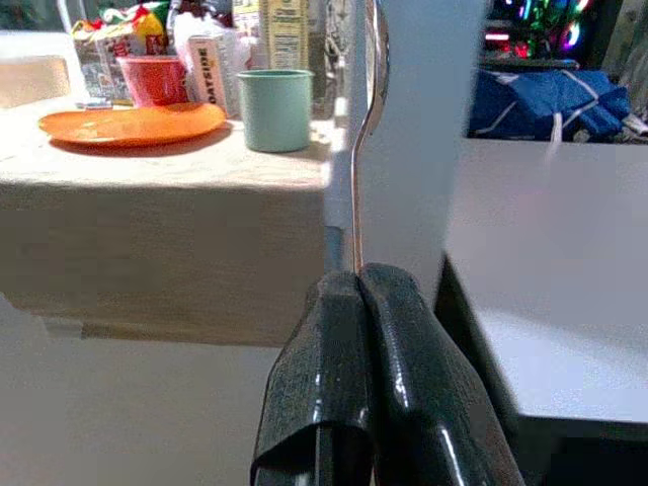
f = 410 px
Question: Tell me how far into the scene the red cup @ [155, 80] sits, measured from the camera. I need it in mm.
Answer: 612 millimeters

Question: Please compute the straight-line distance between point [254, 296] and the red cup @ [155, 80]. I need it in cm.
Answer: 41.3 centimeters

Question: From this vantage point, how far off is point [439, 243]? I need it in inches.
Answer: 13.7 inches

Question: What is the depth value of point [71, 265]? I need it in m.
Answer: 0.376 meters

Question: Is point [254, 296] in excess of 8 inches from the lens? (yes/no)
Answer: Yes

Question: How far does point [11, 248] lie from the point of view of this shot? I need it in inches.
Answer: 14.5 inches

